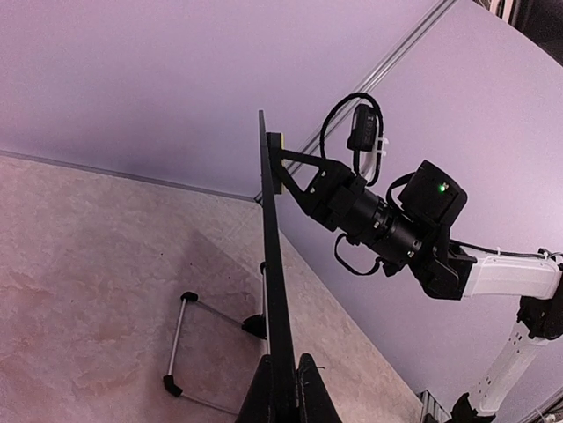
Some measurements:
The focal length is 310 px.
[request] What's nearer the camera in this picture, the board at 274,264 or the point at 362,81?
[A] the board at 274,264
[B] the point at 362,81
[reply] A
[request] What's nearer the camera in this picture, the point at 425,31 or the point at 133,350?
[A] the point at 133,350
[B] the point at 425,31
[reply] A
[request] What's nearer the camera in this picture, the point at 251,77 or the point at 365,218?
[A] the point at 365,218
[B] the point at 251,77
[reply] A
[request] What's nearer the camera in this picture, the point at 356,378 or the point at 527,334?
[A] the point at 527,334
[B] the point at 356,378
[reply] A
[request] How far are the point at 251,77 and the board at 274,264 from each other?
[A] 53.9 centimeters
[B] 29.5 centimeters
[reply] A
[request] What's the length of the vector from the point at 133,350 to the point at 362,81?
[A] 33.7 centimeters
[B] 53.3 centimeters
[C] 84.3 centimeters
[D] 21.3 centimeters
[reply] C
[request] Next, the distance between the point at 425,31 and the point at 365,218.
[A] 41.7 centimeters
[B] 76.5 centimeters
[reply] B
